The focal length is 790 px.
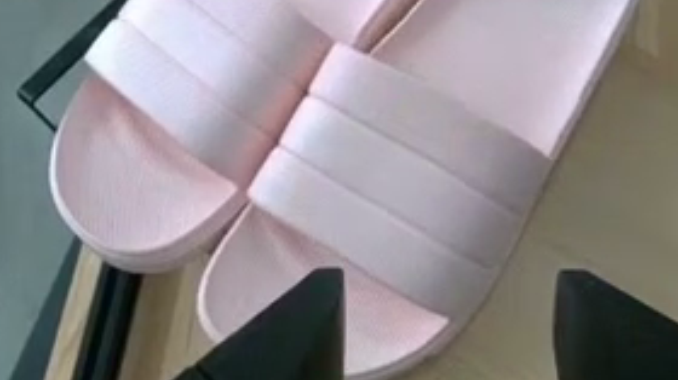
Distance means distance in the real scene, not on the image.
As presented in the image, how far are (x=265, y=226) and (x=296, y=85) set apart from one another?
56 millimetres

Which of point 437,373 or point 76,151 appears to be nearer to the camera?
point 437,373

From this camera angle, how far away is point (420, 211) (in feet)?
0.906

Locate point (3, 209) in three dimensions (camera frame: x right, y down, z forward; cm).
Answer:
(-63.4, 3.6, 153.2)

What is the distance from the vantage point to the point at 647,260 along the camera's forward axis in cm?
31.2

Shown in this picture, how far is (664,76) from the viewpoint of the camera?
346 mm

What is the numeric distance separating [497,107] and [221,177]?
116mm

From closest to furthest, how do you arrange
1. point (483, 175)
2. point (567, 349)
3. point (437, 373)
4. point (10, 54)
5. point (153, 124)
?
1. point (567, 349)
2. point (483, 175)
3. point (437, 373)
4. point (153, 124)
5. point (10, 54)

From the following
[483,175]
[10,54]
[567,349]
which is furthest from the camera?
[10,54]

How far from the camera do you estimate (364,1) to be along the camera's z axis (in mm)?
346

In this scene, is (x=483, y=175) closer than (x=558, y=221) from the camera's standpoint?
Yes

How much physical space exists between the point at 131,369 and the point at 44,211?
1130 millimetres

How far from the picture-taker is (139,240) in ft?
1.032

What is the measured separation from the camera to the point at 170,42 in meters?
0.322

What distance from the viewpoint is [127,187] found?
0.326 m

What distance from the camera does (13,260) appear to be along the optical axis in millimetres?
1487

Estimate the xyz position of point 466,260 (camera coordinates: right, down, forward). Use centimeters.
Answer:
(4.6, 2.5, 27.9)

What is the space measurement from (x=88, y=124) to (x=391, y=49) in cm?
13.4

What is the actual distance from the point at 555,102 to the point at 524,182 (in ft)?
0.167

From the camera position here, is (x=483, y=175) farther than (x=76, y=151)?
No

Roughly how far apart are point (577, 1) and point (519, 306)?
0.136 metres

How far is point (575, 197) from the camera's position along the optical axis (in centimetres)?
32.7

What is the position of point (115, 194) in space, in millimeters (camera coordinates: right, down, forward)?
(-90, 2, 325)
